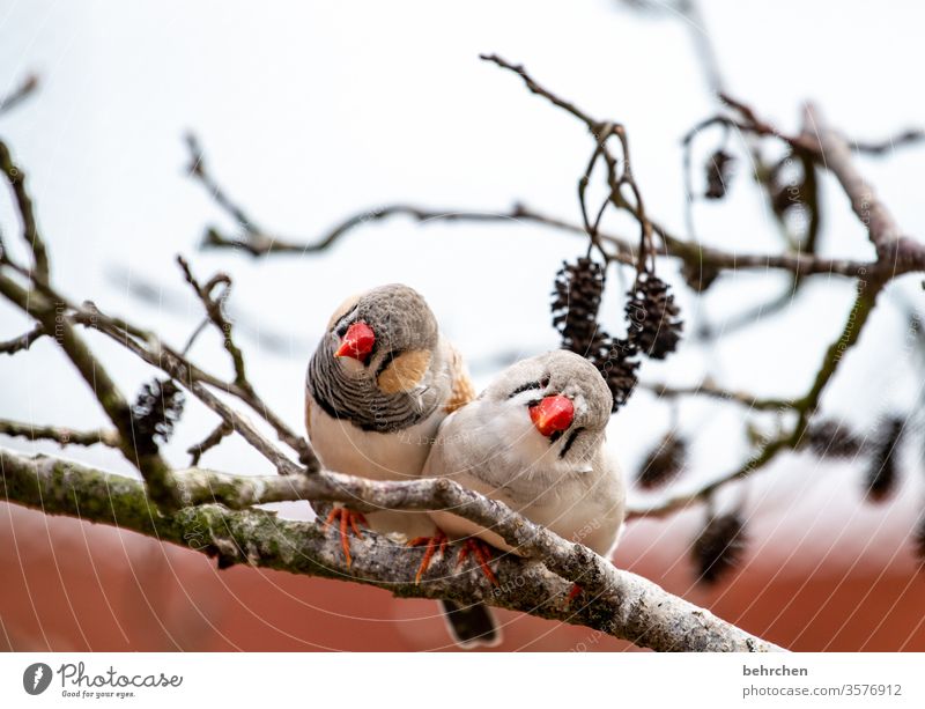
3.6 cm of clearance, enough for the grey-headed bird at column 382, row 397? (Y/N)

N.

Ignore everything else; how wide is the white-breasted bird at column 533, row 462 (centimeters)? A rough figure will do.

6 cm.

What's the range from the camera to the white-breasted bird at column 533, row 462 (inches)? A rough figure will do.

16 in.

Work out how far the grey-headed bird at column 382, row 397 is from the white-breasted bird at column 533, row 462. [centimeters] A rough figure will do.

5 cm.

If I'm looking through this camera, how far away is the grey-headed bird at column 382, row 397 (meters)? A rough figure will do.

0.42 m.

